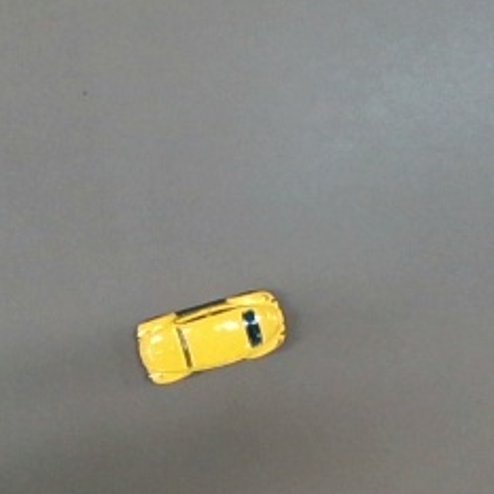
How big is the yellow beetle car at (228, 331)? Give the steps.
Physical size ≈ 10.2 cm
Endpoints: (141, 356), (284, 316)
Size in the image = sqrt((284 - 141)^2 + (356 - 316)^2) = 148 px
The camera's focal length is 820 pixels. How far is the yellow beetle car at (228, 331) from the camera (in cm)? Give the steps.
Depth = focal length * physical size / size in the image = 820 * 10.2 / 148 = 56.5 cm
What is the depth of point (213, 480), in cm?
61.2
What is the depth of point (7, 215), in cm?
60.3
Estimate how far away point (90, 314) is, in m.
0.607
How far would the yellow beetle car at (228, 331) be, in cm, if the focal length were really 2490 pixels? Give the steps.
Depth = focal length * physical size / size in the image = 2490 * 10.2 / 148 = 171.6 cm
